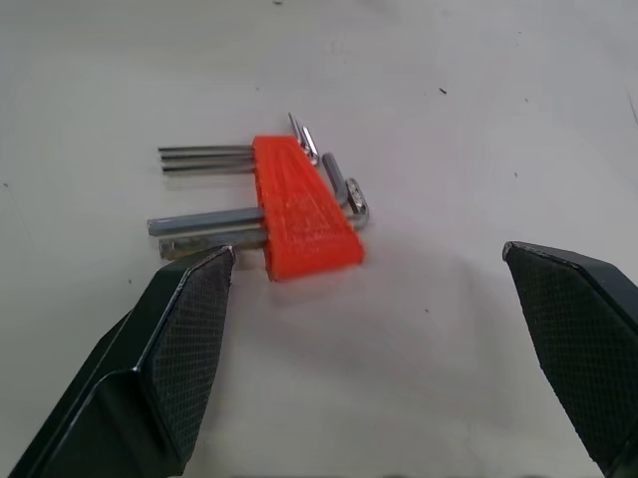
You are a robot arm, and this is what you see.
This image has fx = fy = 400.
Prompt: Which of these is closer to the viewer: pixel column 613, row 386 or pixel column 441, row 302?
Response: pixel column 613, row 386

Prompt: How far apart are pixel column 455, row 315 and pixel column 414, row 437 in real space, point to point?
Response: around 3.8 cm

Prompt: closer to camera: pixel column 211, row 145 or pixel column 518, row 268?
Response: pixel column 518, row 268

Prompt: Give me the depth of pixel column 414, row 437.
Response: around 9.9 cm

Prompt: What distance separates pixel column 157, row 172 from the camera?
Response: around 11.3 cm

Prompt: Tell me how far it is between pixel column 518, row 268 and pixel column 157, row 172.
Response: around 10.1 cm

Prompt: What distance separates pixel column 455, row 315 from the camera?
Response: around 11.9 cm

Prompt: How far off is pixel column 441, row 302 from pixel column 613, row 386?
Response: around 5.7 cm

